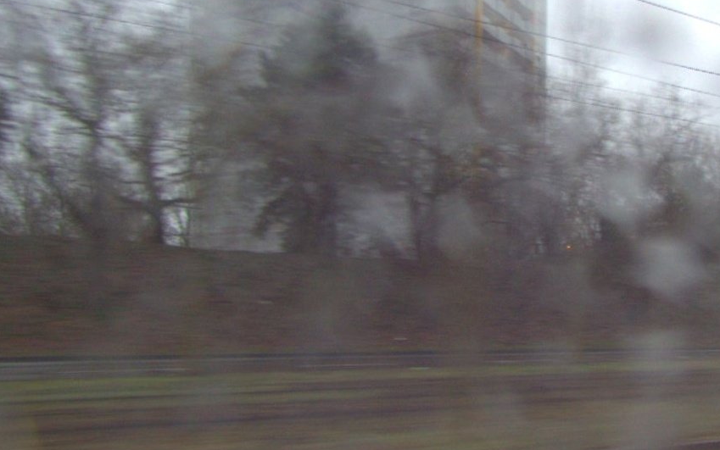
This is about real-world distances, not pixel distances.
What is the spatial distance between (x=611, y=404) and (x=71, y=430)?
6.05m

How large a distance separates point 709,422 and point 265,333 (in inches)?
863

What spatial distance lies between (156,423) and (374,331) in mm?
22228

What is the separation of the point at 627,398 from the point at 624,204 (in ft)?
114

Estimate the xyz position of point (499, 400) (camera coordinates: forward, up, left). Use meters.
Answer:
(10.65, -2.19, -1.81)

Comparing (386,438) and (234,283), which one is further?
(234,283)

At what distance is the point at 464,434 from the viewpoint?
7757 millimetres

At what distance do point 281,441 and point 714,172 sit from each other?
7532 mm

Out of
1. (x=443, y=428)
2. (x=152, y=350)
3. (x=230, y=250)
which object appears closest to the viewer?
(x=443, y=428)

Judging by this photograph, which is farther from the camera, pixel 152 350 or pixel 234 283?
pixel 234 283

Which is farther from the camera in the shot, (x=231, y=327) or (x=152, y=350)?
(x=231, y=327)

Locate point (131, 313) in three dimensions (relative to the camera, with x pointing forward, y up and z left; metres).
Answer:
(28.68, -2.84, 7.33)

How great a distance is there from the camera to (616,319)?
3699cm

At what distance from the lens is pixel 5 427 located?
8.71m

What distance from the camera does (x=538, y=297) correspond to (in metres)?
37.6

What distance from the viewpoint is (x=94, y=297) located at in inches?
1121

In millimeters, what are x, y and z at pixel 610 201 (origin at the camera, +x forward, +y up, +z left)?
(40719, 1200, -12503)

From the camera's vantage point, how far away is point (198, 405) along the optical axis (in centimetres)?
1022

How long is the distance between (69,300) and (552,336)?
17869 mm

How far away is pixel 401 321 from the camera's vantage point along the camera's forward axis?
3235 centimetres

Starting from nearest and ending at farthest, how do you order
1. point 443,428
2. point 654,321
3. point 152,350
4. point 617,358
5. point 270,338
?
1. point 443,428
2. point 617,358
3. point 152,350
4. point 270,338
5. point 654,321

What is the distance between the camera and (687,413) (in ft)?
29.2

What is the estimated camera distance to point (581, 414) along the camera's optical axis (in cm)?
896
